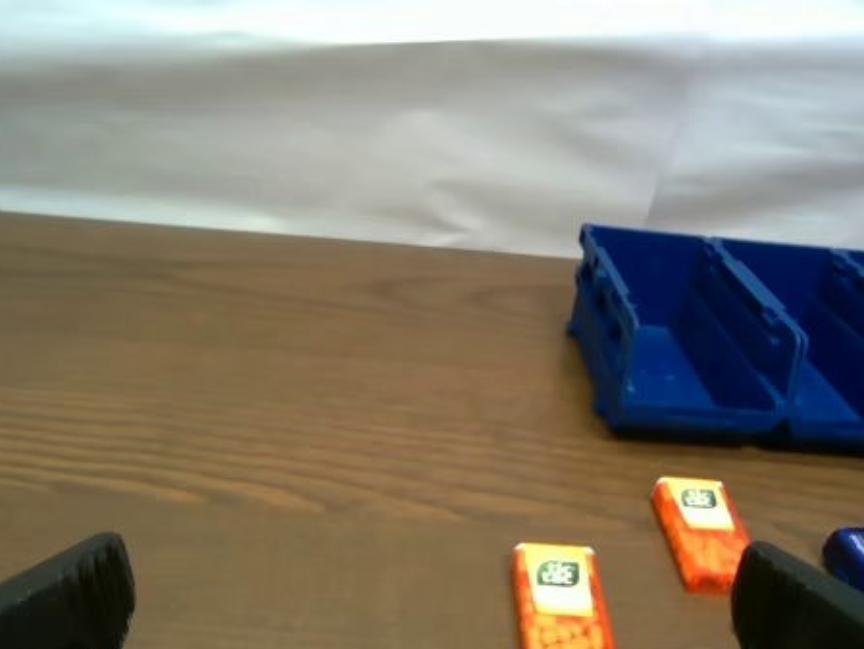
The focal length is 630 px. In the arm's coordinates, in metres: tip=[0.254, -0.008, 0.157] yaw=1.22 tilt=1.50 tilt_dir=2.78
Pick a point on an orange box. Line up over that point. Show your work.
Orange box: pixel (562, 613)
Going straight down, the gripper lands: below the picture
Gap right in the picture ≈ 0.068 m
Gap up in the picture ≈ 0.110 m
Picture right, in the arm's axes = (cos(yaw), sin(yaw)) = (cos(1.22), sin(1.22)) = (0.344, 0.939)
Picture up, in the arm's axes = (-sin(yaw), cos(yaw)) = (-0.939, 0.344)
Move = gap right × picture right + gap up × picture up = 0.068 × (0.344, 0.939) + 0.110 × (-0.939, 0.344) = (-0.080, 0.102) m
Goal = tip + move = (0.254, -0.008) + (-0.080, 0.102) = (0.174, 0.094) m
Length of the move = √((-0.080)² + 0.102²) = 0.130 m
Lined up before moving (within 0.02 m)? 0.130 ≥ 0.02, so no
